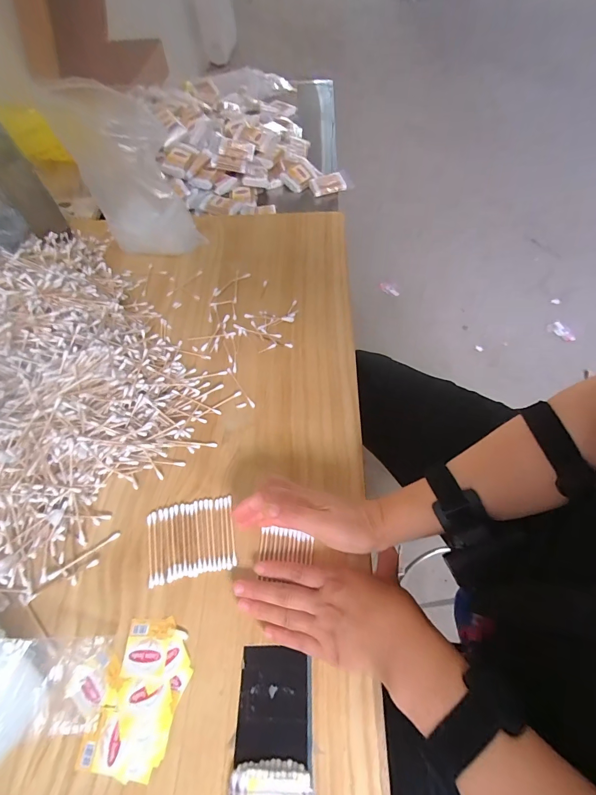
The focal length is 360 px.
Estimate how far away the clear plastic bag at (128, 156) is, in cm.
50.0
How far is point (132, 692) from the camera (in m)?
0.301
